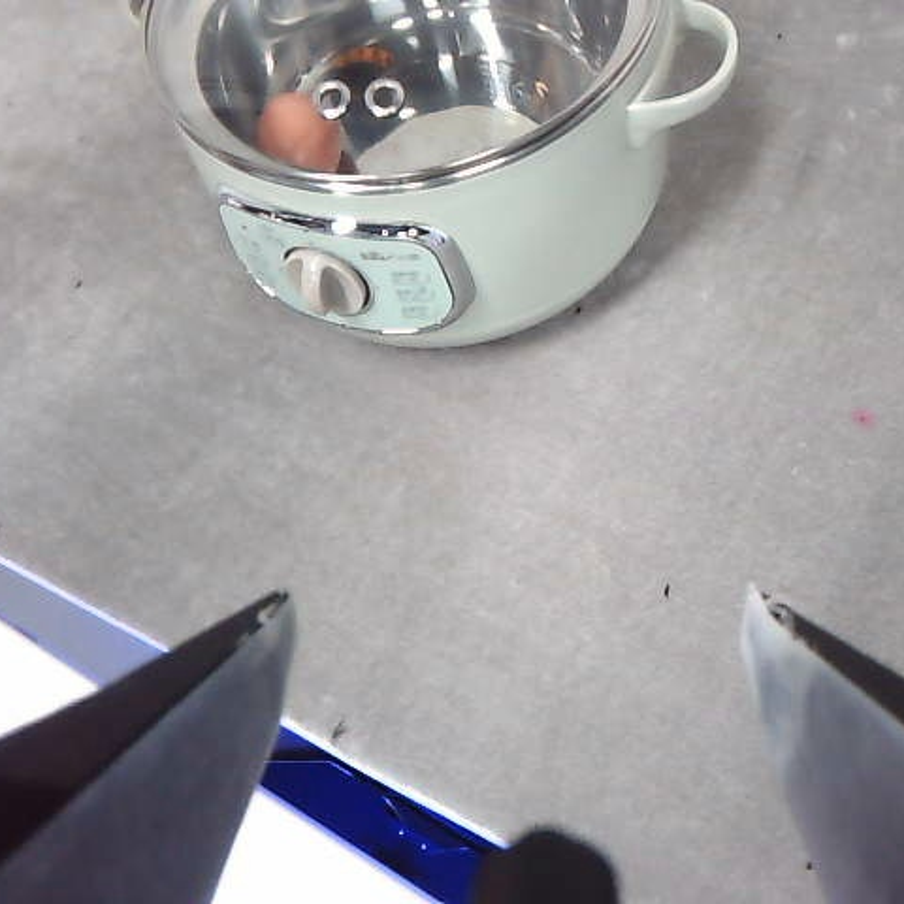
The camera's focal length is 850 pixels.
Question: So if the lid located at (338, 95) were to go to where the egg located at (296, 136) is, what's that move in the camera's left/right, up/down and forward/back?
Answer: left: 1.0 centimetres, down: 3.9 centimetres and back: 4.5 centimetres

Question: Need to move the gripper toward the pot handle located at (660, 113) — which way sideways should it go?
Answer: right

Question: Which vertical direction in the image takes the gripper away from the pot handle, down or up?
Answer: down

